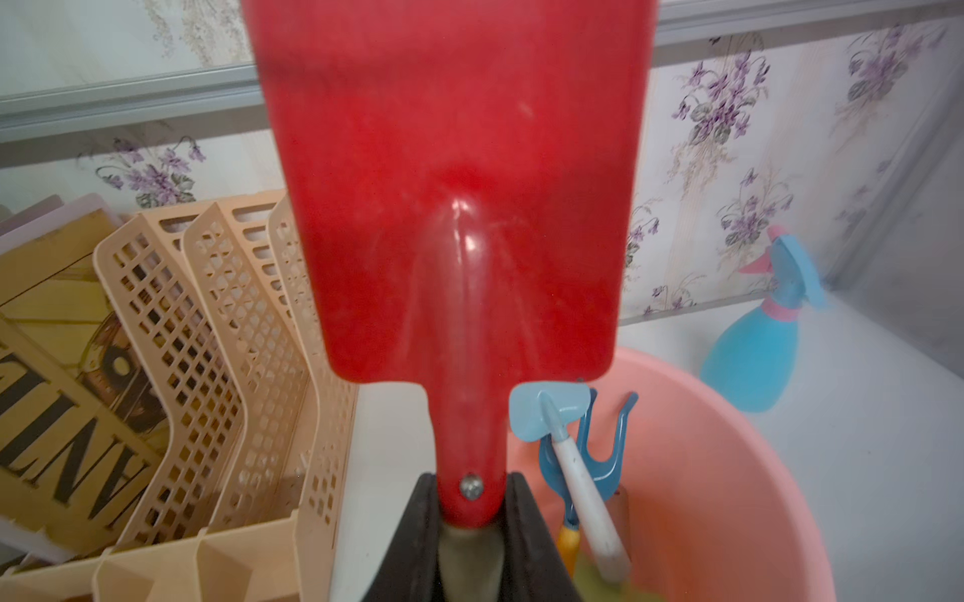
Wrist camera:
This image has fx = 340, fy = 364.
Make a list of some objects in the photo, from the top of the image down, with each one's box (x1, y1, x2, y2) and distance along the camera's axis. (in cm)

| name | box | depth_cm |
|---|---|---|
| beige plastic file organizer | [0, 191, 357, 602] | 35.3 |
| blue spray bottle | [700, 226, 826, 412] | 38.2 |
| pink plastic bucket | [508, 348, 836, 602] | 22.3 |
| light blue hand trowel | [509, 382, 630, 584] | 27.5 |

